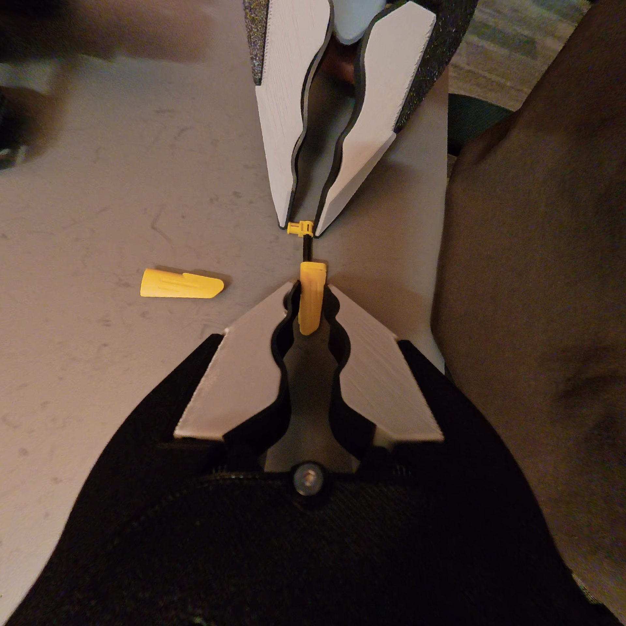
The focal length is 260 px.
How far is it from pixel (445,97) over to pixel (360,325), in mm? Answer in JSON. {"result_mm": 233}
Depth difference? pixel (314,213) vs. pixel (547,299). I need it in mm. Answer in JSON. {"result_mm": 38}
Estimate how far from the lens pixel (360,325) is. I need it in mm. Answer in JSON. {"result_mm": 101}
Roughly how much farther back than pixel (74,251) is pixel (445,97), in mm? Answer in JSON. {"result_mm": 83}
I want to know how far pixel (281,238) is from the camera. I need it in mm. Answer in JSON. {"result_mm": 159}
